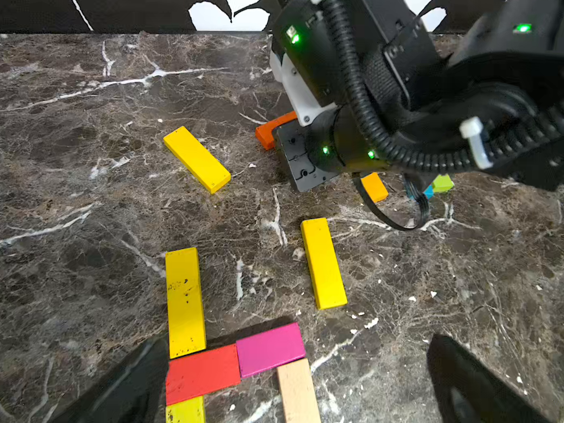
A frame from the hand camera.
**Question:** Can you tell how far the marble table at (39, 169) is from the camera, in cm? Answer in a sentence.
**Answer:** From where the picture was taken, the marble table at (39, 169) is about 31.2 cm away.

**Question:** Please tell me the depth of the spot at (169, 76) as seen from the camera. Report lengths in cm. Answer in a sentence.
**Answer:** In camera coordinates, the spot at (169, 76) has a depth of 39.5 cm.

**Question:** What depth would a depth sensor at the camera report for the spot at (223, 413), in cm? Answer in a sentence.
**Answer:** From the look of it, the spot at (223, 413) is 24.6 cm from the camera.

